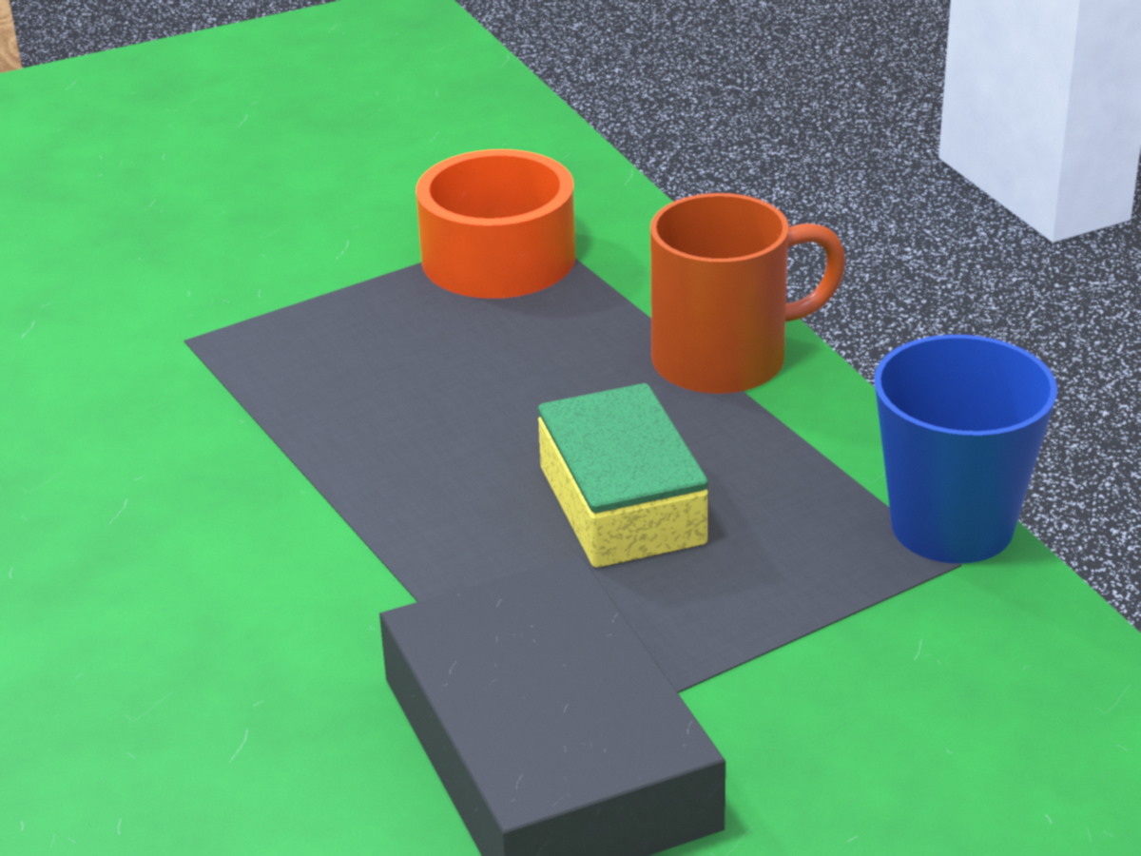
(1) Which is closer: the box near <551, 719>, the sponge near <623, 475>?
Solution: box
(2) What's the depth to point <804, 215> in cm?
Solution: 267.5
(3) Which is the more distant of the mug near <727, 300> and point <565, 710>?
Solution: mug near <727, 300>
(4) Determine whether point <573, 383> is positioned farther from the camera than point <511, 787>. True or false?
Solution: true
